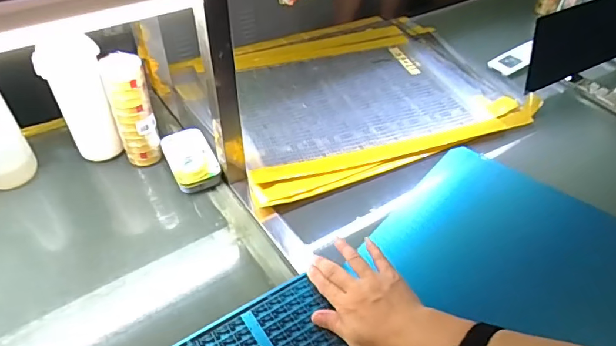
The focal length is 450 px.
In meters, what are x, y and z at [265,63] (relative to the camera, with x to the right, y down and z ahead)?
(-0.080, -0.208, 0.863)

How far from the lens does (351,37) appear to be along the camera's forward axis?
0.954 m

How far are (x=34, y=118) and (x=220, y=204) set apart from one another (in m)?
0.275

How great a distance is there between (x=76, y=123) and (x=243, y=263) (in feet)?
1.029

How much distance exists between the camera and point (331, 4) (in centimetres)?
189.4

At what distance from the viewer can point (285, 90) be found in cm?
80.1

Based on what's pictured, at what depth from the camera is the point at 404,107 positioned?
0.776m

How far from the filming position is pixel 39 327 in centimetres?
48.7

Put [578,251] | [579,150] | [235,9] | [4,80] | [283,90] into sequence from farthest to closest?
[235,9]
[579,150]
[283,90]
[578,251]
[4,80]

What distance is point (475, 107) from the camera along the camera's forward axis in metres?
0.774

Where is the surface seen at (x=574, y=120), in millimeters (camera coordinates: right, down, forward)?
(563, -110, 945)

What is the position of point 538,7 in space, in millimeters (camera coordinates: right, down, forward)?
(519, -372, 1024)

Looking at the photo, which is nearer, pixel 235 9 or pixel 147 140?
pixel 147 140

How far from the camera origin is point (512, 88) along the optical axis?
814 millimetres

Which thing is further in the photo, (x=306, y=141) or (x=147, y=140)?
(x=306, y=141)

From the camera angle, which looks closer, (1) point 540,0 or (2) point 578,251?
(2) point 578,251

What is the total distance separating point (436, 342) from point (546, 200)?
39.0cm

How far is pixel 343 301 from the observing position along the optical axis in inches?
18.52

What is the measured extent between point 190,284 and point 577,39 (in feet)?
3.305

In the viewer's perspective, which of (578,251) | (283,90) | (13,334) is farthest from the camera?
(283,90)

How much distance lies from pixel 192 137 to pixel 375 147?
280 millimetres

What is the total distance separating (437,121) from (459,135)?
0.052 m

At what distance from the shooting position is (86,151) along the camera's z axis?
2.167ft
